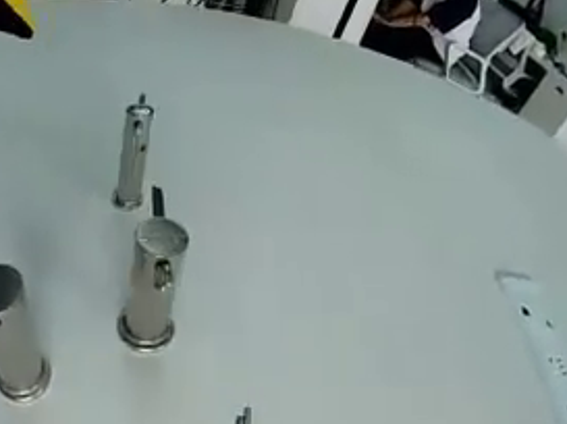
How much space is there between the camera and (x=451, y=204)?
395mm

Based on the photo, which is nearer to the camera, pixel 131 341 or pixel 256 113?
pixel 131 341

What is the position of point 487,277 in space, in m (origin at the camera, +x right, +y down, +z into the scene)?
(0.170, 0.044, 0.336)

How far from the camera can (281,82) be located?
1.452 feet

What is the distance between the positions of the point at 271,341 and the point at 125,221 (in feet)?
0.344

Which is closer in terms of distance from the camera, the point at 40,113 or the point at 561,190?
the point at 40,113

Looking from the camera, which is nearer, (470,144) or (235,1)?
(470,144)

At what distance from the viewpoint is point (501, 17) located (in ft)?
7.245

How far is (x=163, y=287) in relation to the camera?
0.500ft

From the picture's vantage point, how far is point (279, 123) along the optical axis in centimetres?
37.5

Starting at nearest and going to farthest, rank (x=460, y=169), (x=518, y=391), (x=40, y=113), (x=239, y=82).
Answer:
(x=518, y=391) → (x=40, y=113) → (x=239, y=82) → (x=460, y=169)

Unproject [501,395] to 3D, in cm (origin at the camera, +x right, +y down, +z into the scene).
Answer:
(15.2, 11.0, 25.1)

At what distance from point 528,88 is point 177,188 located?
12.230 ft

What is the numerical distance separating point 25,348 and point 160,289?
0.178ft

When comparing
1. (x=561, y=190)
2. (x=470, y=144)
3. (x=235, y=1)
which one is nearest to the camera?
(x=470, y=144)

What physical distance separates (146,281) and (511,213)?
428mm

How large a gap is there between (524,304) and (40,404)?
36.4 cm

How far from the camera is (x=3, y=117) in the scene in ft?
0.890

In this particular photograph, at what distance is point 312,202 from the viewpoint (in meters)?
0.309

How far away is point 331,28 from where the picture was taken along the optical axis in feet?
6.692

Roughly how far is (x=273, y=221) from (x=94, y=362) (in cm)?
14.4

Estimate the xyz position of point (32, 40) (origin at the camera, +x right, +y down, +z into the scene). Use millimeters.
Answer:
(-236, -191, 371)

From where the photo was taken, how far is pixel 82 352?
0.172 meters
